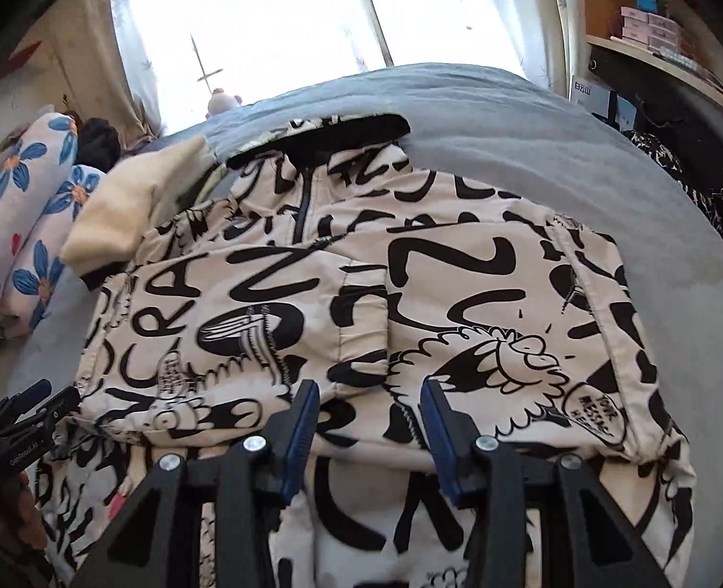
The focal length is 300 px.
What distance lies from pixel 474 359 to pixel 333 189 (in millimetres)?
264

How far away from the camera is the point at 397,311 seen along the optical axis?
21.2cm

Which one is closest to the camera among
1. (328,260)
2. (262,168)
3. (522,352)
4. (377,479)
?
(377,479)

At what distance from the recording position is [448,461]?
0.238ft

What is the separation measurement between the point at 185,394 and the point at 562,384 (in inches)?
10.93

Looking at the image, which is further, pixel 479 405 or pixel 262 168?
pixel 262 168

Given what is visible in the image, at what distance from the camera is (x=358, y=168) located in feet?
1.168

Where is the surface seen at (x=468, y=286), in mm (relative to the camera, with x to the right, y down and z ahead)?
(83, -6, 219)

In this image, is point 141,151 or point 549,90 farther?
point 141,151

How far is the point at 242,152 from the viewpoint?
1.324ft

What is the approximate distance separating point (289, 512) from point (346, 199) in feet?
1.005

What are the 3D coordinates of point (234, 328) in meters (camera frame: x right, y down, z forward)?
(-0.100, 0.026, 0.217)

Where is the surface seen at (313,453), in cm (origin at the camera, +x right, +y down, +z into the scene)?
(-2.9, 9.2, 15.3)

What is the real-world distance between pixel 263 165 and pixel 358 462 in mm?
385

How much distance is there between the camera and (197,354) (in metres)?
0.214

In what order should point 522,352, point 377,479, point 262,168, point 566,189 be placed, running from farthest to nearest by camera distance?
point 262,168 > point 566,189 > point 522,352 > point 377,479

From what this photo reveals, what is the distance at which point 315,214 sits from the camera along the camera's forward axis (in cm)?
32.5

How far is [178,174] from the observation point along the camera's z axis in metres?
0.393

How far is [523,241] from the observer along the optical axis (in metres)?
0.240

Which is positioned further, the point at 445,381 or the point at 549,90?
the point at 549,90

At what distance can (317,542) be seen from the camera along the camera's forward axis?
124mm

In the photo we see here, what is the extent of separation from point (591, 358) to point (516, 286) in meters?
0.084

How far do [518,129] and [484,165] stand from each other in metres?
0.185
